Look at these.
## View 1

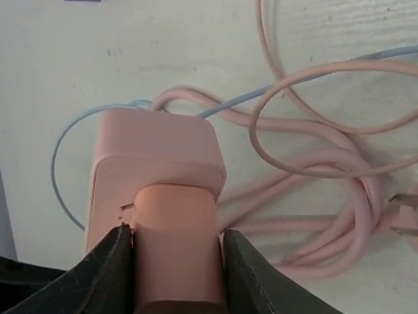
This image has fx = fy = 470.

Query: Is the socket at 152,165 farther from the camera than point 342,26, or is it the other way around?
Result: Point 342,26
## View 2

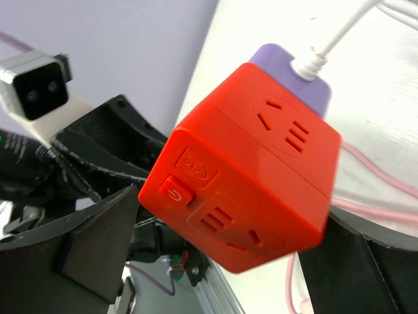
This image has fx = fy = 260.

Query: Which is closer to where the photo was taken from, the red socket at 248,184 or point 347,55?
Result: The red socket at 248,184
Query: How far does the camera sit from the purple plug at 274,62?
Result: 4.6 inches
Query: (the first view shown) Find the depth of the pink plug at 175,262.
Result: 5.2 inches
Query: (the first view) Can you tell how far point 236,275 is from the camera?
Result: 4.7 inches
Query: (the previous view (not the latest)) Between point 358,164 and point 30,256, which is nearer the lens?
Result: Point 358,164
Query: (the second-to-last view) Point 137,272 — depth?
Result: 5.2 inches
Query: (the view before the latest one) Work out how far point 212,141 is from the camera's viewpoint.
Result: 6.2 inches
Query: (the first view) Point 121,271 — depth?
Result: 4.6 inches
